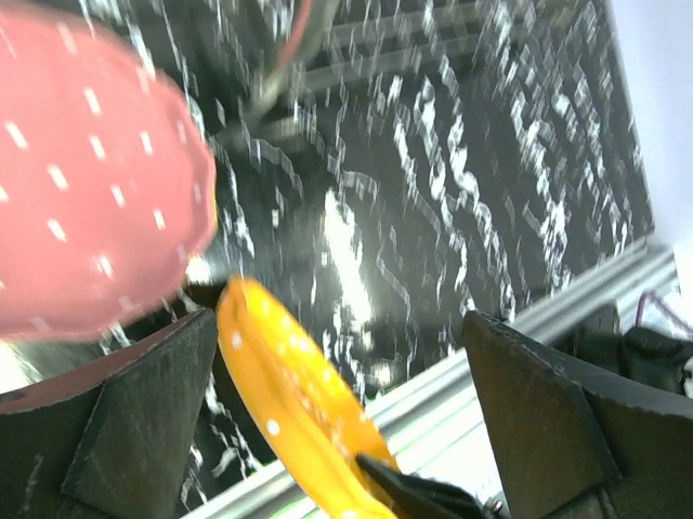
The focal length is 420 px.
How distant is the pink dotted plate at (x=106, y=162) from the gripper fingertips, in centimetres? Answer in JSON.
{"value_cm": 22.1}
